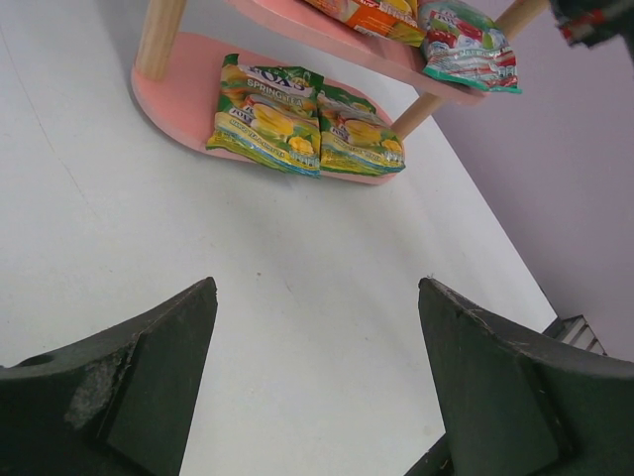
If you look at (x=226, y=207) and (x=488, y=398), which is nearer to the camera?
(x=488, y=398)

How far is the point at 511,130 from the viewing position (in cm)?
74.4

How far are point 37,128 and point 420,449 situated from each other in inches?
19.52

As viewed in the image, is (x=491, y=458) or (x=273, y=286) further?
(x=273, y=286)

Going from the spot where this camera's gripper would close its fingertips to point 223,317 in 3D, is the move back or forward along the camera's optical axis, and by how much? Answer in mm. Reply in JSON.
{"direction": "forward", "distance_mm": 213}

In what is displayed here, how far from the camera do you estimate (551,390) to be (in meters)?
0.064

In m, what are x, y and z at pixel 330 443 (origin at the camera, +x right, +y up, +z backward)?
(0.009, -0.191, -0.362)

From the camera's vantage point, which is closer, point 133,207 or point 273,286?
point 133,207

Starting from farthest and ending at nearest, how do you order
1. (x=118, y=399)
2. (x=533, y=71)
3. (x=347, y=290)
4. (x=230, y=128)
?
(x=533, y=71) → (x=347, y=290) → (x=230, y=128) → (x=118, y=399)

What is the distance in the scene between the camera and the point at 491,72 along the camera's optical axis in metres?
0.403

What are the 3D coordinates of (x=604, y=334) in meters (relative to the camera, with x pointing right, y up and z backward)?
(0.527, -0.173, -0.710)

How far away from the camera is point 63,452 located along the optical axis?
6.6 centimetres

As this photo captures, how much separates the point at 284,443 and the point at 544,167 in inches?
26.28

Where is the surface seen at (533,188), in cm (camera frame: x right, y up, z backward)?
(41.0, 10.0, -73.9)

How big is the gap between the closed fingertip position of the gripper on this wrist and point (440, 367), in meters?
0.053

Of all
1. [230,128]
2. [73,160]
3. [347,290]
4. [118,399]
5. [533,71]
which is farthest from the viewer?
[533,71]

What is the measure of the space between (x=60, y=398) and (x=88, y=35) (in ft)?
1.621

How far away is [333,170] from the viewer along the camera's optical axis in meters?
0.475

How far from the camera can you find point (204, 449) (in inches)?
12.02

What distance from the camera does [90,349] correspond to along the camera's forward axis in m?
0.082

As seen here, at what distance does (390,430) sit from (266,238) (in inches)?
9.57

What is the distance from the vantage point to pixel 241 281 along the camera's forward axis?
39.0 centimetres

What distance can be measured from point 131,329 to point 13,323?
25.7 centimetres

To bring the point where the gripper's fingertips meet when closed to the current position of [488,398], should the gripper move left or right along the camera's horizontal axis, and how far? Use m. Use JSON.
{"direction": "right", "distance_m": 0.040}

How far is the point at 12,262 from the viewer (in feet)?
0.965

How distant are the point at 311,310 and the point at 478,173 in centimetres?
56.0

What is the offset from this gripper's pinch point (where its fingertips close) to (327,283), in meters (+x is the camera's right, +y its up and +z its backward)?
(0.010, -0.031, -0.297)
